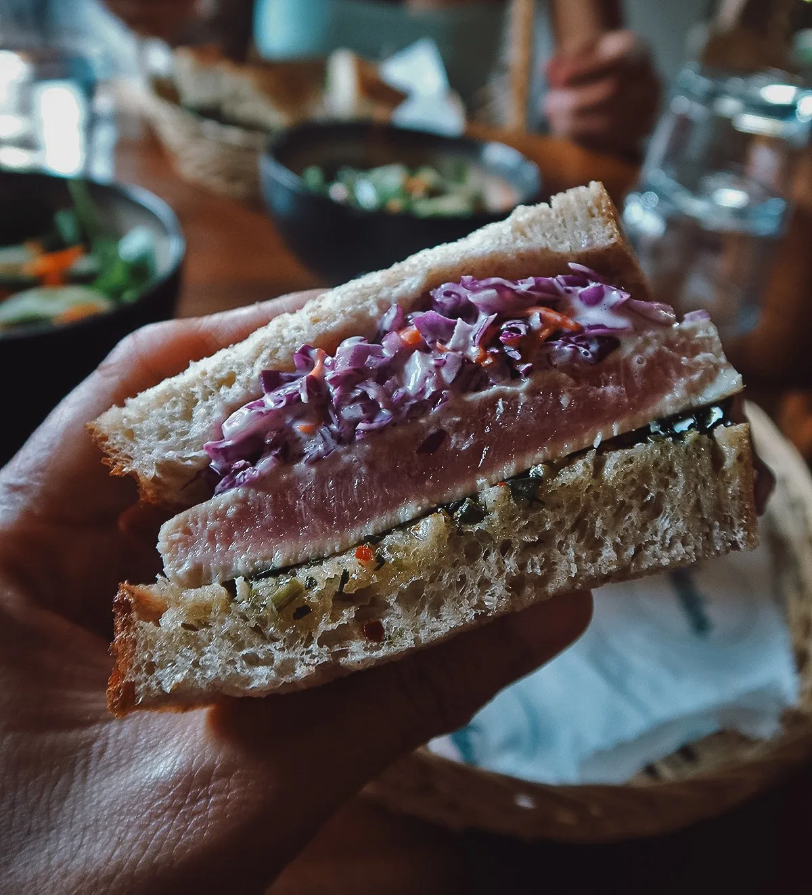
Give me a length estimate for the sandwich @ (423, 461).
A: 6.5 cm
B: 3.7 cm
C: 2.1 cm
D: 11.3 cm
D
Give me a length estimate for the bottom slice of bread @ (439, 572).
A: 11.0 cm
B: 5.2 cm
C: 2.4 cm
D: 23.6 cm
A
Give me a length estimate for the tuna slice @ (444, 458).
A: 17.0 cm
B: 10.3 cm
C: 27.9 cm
B
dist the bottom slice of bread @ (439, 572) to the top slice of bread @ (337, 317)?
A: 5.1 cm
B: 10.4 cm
A
